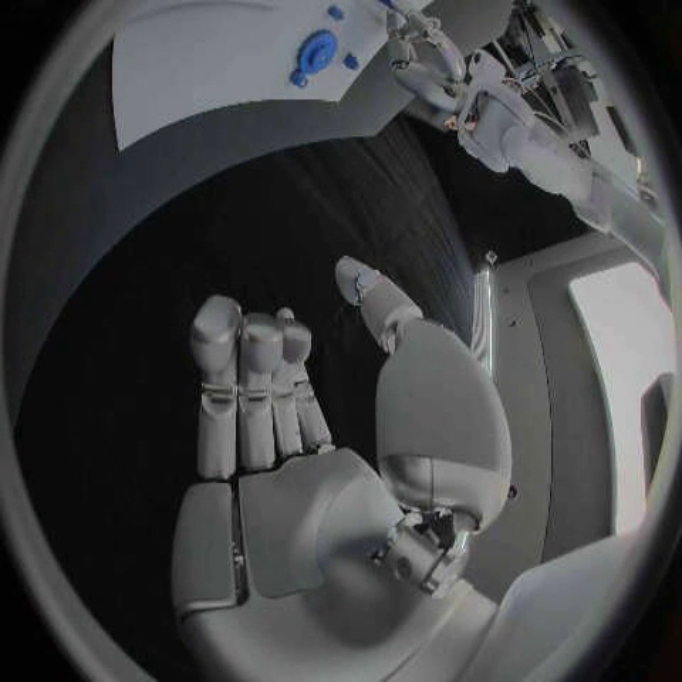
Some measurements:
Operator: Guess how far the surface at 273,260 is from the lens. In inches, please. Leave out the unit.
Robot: 23.3
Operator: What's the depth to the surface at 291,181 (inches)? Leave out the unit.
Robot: 26.2
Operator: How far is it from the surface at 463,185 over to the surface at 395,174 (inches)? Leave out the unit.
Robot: 74.2
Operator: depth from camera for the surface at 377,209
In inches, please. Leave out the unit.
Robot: 40.0
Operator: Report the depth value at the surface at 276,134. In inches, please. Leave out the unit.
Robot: 10.8
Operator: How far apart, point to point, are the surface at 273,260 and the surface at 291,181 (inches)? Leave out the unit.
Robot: 12.4
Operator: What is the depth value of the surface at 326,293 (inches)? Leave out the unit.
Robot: 28.2
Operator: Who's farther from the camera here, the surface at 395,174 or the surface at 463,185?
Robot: surface at 463,185
